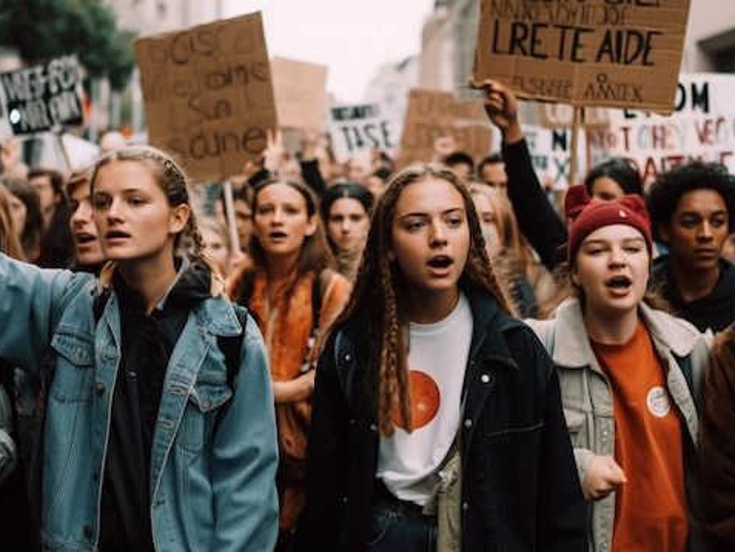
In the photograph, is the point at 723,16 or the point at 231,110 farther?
the point at 723,16

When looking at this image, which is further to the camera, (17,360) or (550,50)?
(550,50)

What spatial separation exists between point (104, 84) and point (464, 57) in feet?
61.9

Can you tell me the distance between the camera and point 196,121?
6.44m

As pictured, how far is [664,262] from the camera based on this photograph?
4.36 m

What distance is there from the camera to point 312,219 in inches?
186

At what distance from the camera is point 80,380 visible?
2755 mm

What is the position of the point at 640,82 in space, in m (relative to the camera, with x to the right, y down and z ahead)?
(1.32, -0.94, 5.12)

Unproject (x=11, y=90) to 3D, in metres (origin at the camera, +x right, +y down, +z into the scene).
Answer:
(-3.03, -1.58, 9.22)

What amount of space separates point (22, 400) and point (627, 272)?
1780mm

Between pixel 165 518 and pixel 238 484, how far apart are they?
200 millimetres

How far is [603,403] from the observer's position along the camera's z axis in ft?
10.0

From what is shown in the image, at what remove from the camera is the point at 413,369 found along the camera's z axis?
2.94 metres

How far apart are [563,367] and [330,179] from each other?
9472 millimetres

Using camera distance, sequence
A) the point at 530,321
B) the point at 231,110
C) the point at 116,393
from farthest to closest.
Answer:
the point at 231,110 → the point at 530,321 → the point at 116,393

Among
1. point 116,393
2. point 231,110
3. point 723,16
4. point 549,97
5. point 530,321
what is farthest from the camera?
point 723,16

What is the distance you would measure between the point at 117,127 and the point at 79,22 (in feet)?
50.2

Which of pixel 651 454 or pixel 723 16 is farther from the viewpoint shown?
pixel 723 16

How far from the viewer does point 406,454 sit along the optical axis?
9.35ft

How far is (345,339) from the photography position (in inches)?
119

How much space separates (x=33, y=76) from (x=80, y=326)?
6.90 metres

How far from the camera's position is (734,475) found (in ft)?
9.60

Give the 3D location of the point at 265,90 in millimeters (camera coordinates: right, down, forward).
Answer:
(-599, -1096, 6315)
